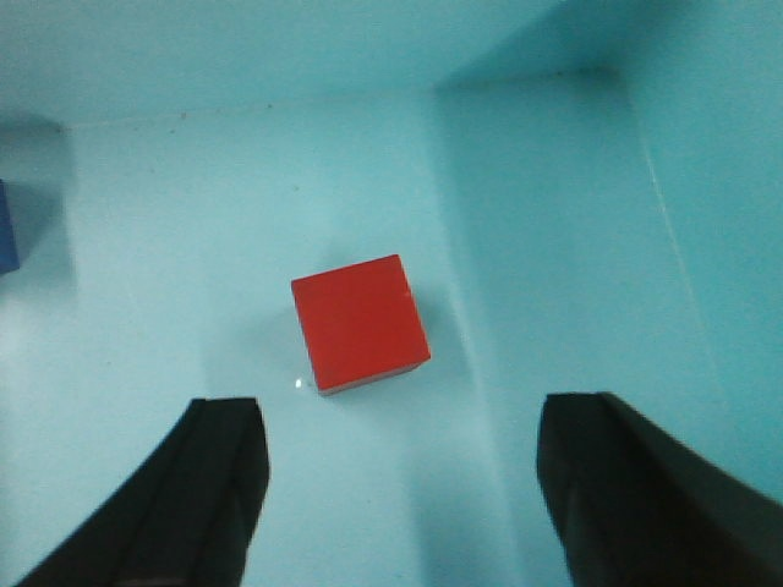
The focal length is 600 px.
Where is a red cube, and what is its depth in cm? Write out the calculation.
Pixel: (365, 336)
Endpoints: (346, 267), (376, 379)
Size in the image = sqrt((376 - 346)^2 + (379 - 267)^2) = 116 px
Physical size: about 3.7 cm
Distance from the camera = focal length * physical size / size in the image = 600 * 3.7 / 116 = 19.1 cm
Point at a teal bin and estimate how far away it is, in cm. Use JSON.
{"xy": [567, 164], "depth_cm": 25.5}
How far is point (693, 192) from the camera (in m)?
0.237
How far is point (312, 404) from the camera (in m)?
0.217
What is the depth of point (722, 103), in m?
0.217
